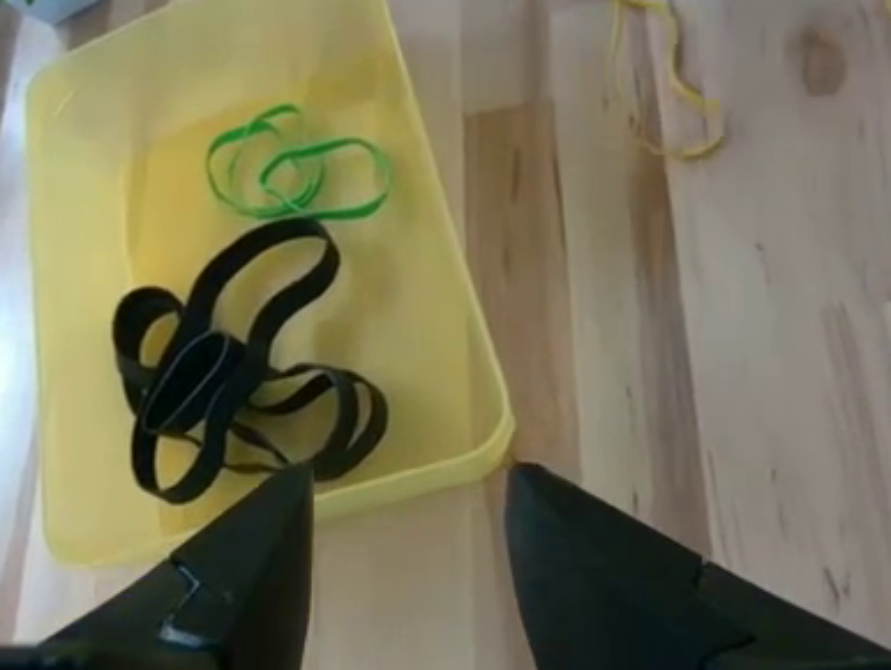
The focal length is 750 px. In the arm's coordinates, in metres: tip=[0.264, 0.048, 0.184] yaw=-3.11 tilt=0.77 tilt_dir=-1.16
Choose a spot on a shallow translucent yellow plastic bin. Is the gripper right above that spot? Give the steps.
Shallow translucent yellow plastic bin: at (275, 35)
Where the gripper would land: (565, 595)
Error right in the picture ≈ -0.111 m
Error up in the picture ≈ 0.276 m
Picture right, in the arm's axes = (cos(yaw), sin(yaw)) = (cos(-3.11), sin(-3.11)) = (-1.000, -0.032)
Picture up, in the arm's axes = (-sin(yaw), cos(yaw)) = (0.032, -1.000)
Move = error right × picture right + error up × picture up = -0.111 × (-1.000, -0.032) + 0.276 × (0.032, -1.000) = (0.120, -0.272) m
Goal = tip + move = (0.264, 0.048) + (0.120, -0.272) = (0.384, -0.224) m
Length of the move = √(0.120² + (-0.272)²) = 0.297 m
Lined up (within 0.02 m)? 0.297 ≥ 0.02, so no
